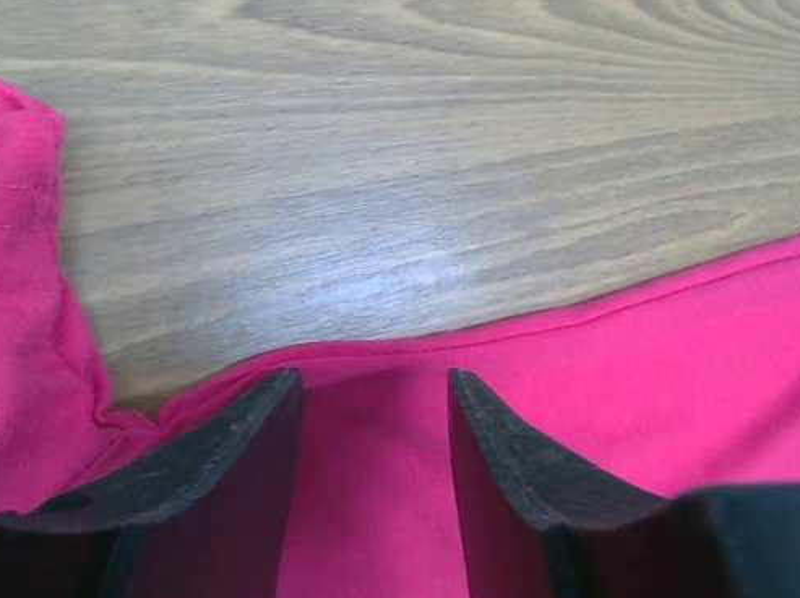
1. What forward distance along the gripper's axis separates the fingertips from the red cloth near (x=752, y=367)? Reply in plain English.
Along the tool axis, the red cloth near (x=752, y=367) sits beyond the tool tip by 4.3 centimetres.
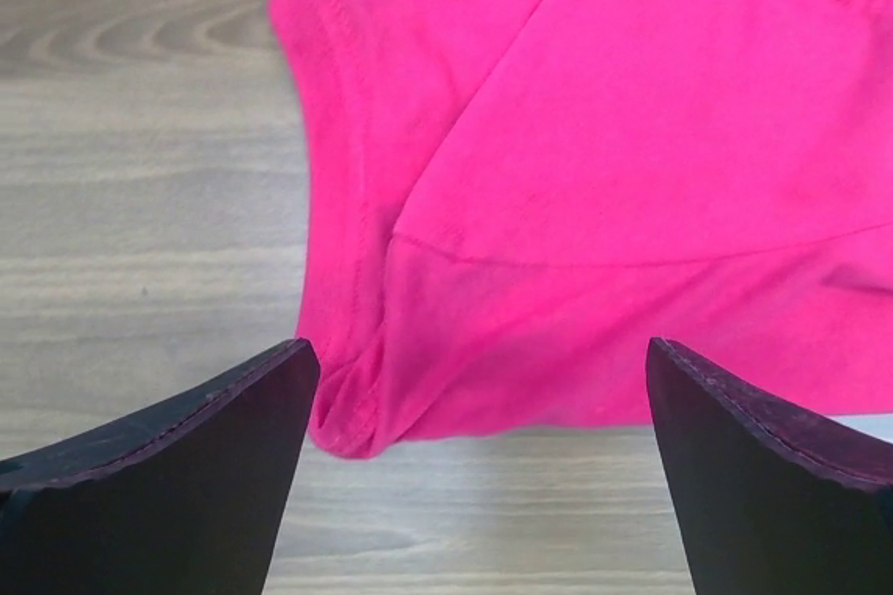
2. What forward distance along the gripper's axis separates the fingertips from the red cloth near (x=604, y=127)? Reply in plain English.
Along the tool axis, the red cloth near (x=604, y=127) sits beyond the tool tip by 11.1 centimetres.
